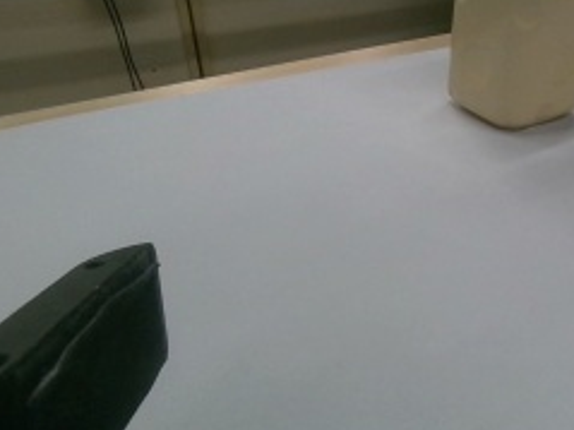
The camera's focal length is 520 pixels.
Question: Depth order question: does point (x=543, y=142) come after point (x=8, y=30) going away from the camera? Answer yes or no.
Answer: No.

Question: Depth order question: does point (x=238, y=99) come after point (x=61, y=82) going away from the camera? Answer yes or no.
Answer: No.

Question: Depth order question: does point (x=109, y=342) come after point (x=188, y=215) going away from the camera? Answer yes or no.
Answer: No.

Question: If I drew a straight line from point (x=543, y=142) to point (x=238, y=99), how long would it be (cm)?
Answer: 23.9 centimeters.

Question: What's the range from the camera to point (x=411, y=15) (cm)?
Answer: 179.2 centimeters.

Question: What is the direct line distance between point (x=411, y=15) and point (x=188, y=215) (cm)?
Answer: 171.6 centimeters.

